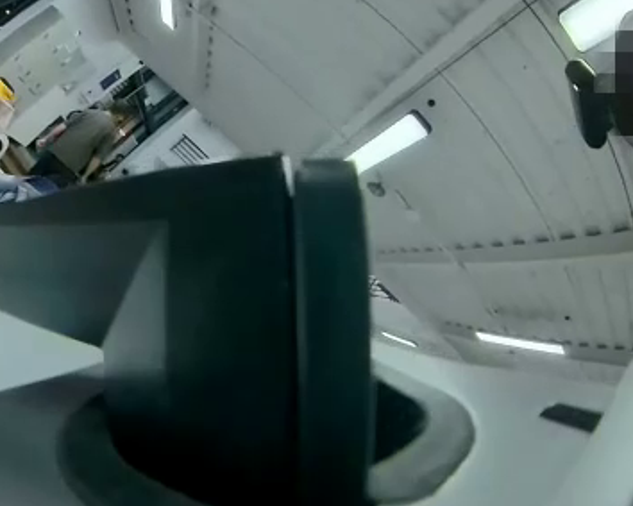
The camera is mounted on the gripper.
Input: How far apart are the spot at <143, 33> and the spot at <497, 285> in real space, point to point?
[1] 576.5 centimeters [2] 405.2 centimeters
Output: 1
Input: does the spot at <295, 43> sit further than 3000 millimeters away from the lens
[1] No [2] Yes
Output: 1
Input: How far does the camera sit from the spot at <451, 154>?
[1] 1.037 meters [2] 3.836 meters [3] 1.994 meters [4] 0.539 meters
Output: 3
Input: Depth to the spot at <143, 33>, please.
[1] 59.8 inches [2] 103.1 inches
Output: 2
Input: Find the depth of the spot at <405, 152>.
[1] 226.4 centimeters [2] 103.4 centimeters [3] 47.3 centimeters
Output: 1
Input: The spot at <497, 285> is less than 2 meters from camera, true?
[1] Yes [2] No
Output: 2
